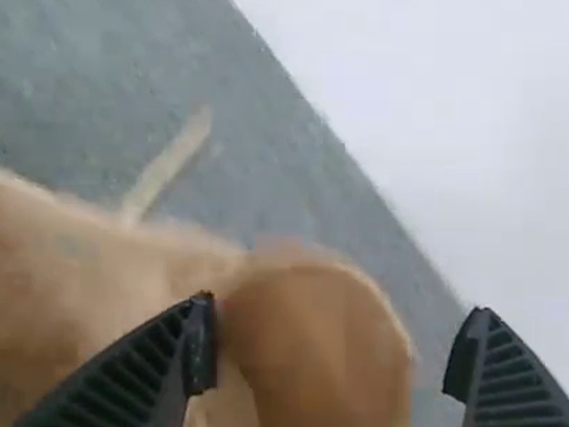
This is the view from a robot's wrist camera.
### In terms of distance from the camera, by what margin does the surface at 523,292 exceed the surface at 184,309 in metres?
around 0.326 m

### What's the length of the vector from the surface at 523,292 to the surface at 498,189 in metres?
around 0.082 m

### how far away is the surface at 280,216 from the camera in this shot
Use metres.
around 0.421 m

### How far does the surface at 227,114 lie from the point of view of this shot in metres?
around 0.441 m

